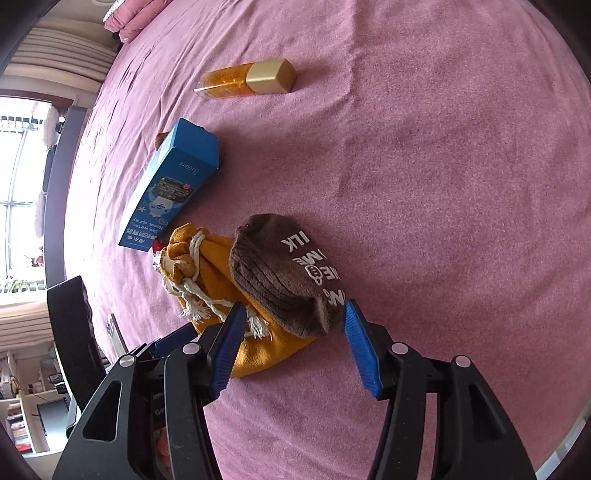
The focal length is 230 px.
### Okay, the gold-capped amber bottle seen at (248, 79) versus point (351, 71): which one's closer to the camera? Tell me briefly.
Closer: point (351, 71)

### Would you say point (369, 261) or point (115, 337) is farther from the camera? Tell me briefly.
Point (115, 337) sits farther back.

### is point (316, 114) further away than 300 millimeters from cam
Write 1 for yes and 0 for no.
0

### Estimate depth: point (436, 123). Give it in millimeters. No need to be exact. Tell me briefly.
Around 117 millimeters.

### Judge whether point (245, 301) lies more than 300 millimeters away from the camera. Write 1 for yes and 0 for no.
0

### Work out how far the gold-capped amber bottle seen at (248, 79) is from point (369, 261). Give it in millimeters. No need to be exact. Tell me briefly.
About 188 millimeters.

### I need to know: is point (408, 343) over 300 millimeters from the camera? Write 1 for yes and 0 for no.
0

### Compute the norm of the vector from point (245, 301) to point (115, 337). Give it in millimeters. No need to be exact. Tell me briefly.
Roughly 453 millimeters in a straight line.

